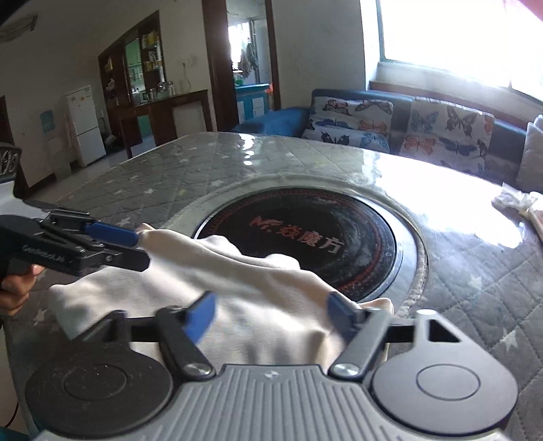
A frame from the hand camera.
By my estimate, the fridge at column 85, row 126 is 315 cm from the camera.
From the lens, the point at column 74, row 310 is about 16 cm away.
A string stretched from the point at column 242, row 208 to the fridge at column 85, row 126 would measure 462 cm.
Along the optical axis, the point at column 106, row 123 is offset behind the point at column 242, row 208 by 342 cm.
Between the point at column 147, row 104 and the point at column 82, row 154, the more distant from the lens is the point at column 82, row 154.
The distance from the point at column 106, row 123 to the point at column 147, row 104 is 248 cm.
Between the point at column 427, row 84 and the point at column 74, row 310, the distance is 265 cm.
The distance between the camera and the point at column 427, row 84 comes out to 170 cm.
